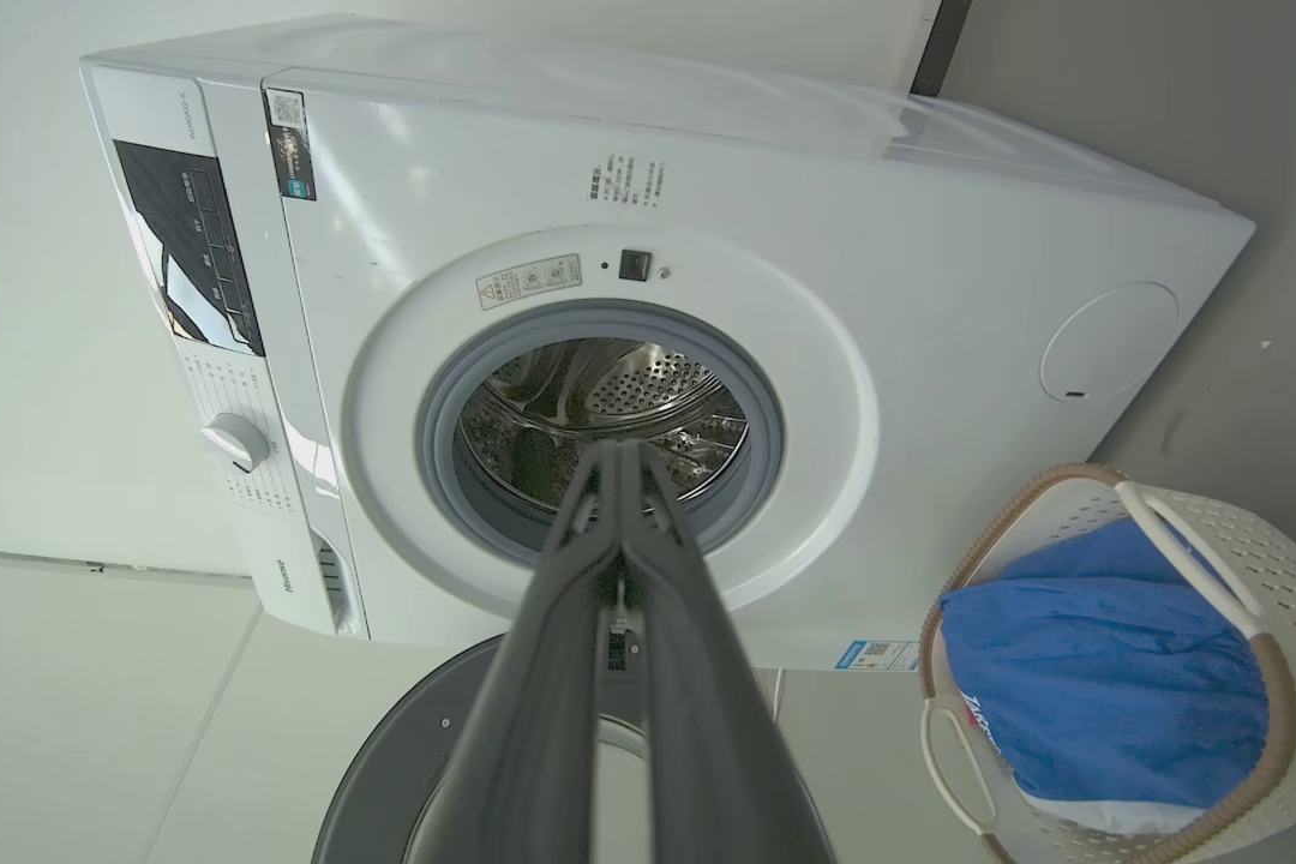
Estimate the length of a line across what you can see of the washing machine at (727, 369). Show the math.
Real span ≈ 81.8 cm
Endpoints: (156, 305), (1120, 413)
Span in the image = sqrt((1120 - 156)^2 + (413 - 305)^2) = 970 px
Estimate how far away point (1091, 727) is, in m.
0.429
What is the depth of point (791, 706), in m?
1.235
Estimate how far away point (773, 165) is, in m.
0.382
